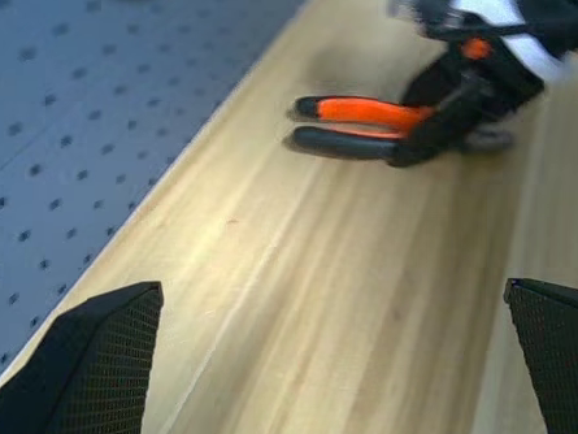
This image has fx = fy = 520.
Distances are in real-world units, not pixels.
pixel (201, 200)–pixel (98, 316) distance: 26 cm
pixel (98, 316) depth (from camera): 8 cm
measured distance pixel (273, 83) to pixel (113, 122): 16 cm
